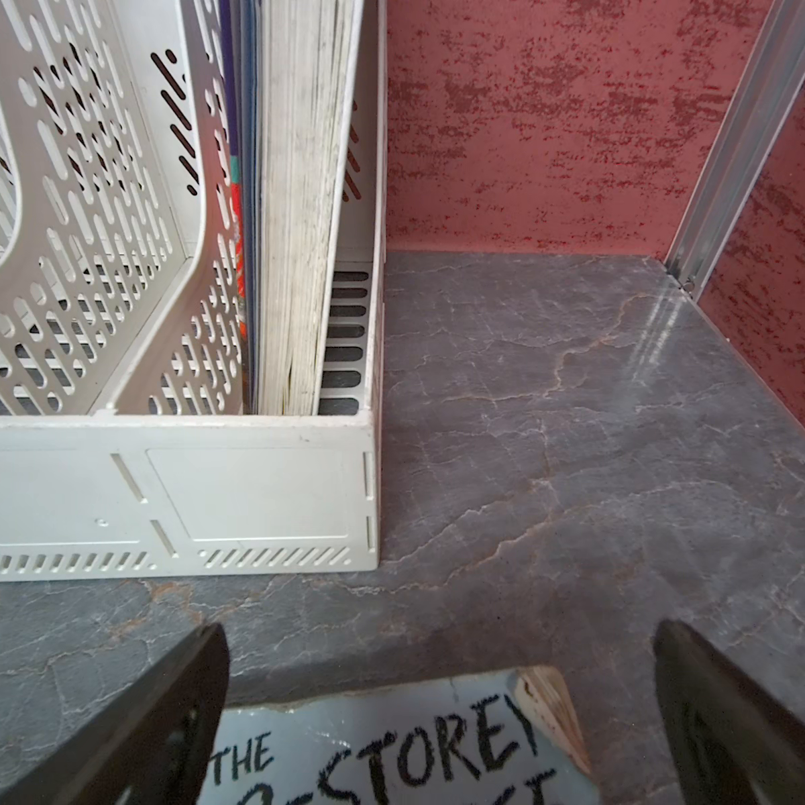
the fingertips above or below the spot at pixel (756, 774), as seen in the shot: above
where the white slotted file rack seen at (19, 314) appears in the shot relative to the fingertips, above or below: above
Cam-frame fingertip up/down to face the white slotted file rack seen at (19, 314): up
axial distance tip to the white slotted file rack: 0.14 meters
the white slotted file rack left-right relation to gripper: left
